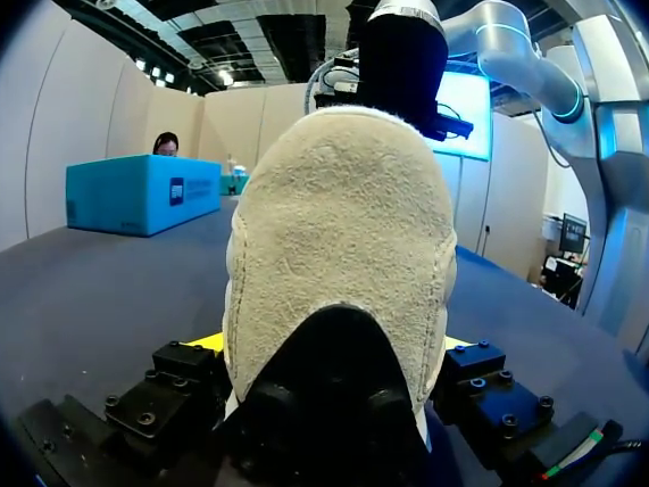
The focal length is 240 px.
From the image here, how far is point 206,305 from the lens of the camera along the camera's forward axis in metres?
0.18

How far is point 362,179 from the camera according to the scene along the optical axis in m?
0.06

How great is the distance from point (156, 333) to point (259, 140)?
2.49 metres

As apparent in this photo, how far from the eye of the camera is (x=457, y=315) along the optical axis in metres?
0.20

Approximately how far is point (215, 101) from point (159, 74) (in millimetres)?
2504

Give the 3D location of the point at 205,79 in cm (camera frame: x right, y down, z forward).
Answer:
(-259.9, -350.8, 380.6)

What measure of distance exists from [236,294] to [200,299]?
6.28 inches

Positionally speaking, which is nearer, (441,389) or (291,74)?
(441,389)

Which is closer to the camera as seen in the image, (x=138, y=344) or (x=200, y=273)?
(x=138, y=344)

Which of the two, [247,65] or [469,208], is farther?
[247,65]

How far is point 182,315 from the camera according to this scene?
159 mm

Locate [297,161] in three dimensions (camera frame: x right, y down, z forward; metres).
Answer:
(-0.007, -0.021, 0.058)

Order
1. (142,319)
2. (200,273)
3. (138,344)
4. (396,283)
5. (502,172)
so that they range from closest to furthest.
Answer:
(396,283) → (138,344) → (142,319) → (200,273) → (502,172)

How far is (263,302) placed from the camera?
0.06m

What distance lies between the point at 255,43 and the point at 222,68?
1.12 metres

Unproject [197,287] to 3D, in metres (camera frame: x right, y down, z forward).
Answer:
(-0.124, 0.043, 0.209)

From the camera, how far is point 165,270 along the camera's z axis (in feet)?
0.76

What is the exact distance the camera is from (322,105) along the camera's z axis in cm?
18.8

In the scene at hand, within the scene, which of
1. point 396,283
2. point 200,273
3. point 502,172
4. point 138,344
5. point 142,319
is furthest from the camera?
point 502,172

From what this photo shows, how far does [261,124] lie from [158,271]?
242.3cm

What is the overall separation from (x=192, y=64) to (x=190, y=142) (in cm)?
290.9

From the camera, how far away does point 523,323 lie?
17.5cm

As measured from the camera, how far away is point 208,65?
3.49 m
